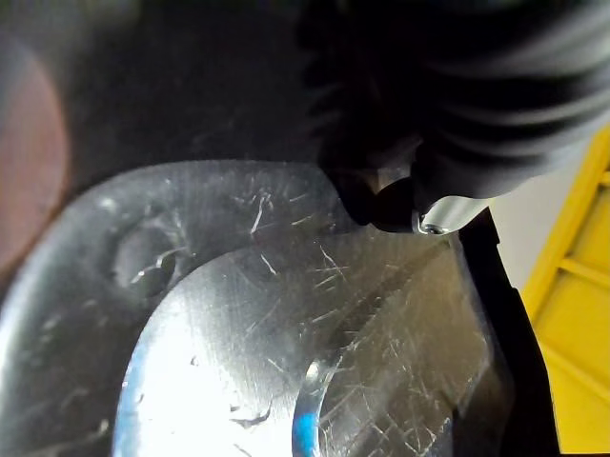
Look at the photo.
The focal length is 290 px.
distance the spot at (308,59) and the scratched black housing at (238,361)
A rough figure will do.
They're about 0.08m apart.

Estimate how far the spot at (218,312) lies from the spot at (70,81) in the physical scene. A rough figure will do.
My estimate is 0.06m.

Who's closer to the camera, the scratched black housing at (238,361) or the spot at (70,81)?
Pretty sure it's the spot at (70,81).

